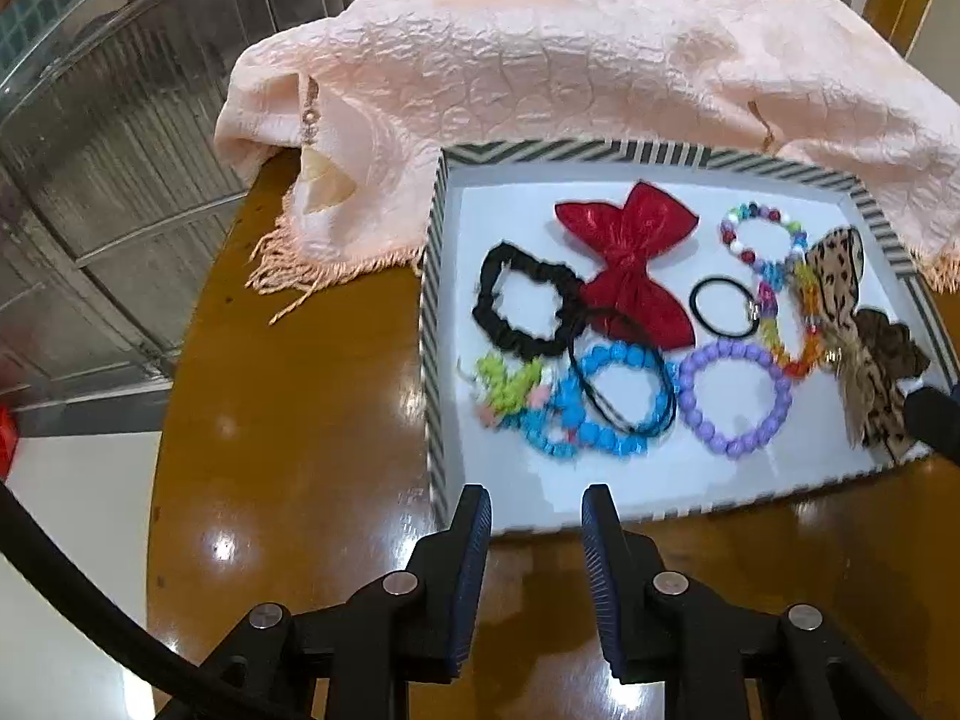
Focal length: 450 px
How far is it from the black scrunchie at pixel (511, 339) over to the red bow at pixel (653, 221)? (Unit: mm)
111
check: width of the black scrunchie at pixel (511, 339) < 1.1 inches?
No
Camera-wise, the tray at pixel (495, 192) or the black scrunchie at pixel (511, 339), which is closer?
black scrunchie
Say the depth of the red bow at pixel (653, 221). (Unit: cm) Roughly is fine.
24
